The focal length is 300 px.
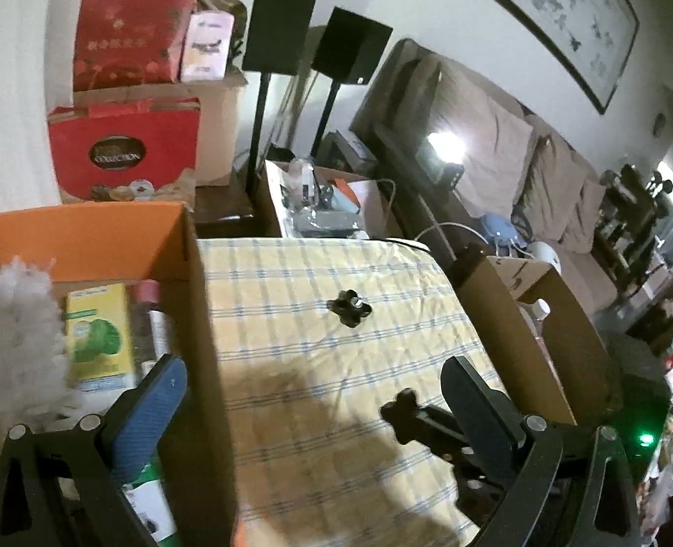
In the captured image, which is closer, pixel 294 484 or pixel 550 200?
pixel 294 484

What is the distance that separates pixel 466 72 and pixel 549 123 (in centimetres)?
87.7

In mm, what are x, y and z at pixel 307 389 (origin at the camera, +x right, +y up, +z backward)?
(-26, -106, -263)

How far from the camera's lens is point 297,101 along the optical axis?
95.4 centimetres

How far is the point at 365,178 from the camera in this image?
872mm

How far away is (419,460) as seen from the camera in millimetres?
244

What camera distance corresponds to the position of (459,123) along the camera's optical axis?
0.850 meters

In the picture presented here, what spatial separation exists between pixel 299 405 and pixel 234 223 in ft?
1.664

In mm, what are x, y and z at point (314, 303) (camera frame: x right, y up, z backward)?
(-24, -33, -332)

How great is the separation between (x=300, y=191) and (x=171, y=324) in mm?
524

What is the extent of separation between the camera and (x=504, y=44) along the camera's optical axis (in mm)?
898

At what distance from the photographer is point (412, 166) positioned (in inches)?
30.48

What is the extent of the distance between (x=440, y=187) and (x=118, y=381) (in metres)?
0.743

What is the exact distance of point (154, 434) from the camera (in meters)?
0.073

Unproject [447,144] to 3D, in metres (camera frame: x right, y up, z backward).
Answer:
(0.292, 0.328, -0.700)

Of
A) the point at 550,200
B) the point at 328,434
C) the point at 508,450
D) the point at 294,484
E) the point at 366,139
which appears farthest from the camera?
the point at 550,200

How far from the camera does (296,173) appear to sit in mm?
716

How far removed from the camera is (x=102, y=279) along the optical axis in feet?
0.801

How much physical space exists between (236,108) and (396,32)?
2.363 ft

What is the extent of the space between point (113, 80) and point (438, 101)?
90.6 cm

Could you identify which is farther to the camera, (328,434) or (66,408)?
(328,434)

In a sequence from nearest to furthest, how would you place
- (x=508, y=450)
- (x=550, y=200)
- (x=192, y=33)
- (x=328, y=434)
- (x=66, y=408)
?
(x=508, y=450) < (x=66, y=408) < (x=328, y=434) < (x=192, y=33) < (x=550, y=200)

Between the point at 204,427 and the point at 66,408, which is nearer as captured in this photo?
the point at 66,408
